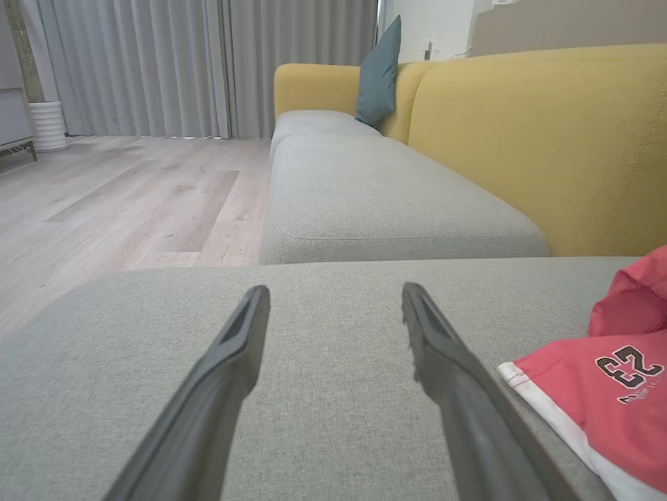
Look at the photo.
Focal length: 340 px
Query: depth of point 657,50
Result: 552 millimeters
Query: Work out how far point 149,39 is from the camera's viewpoint.
Result: 3094 millimeters
Query: Depth check: is point 415,197 in front of point 235,324 from the camera's point of view?
Result: no
Query: Calculate the distance from point 148,220 to point 415,197.
Result: 1264 millimeters
Query: I'd like the distance from the camera to point 148,220.
Result: 1497 millimeters
Query: Tell me the distance between the camera and point 242,470.
Result: 189 millimeters
Query: please estimate depth for point 616,355
Result: 238 millimeters
